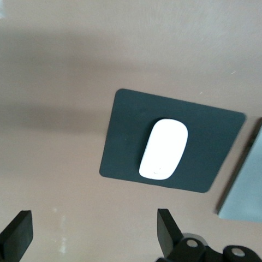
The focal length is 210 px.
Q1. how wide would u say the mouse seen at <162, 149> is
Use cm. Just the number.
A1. 6.1

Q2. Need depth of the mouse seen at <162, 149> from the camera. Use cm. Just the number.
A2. 33.0

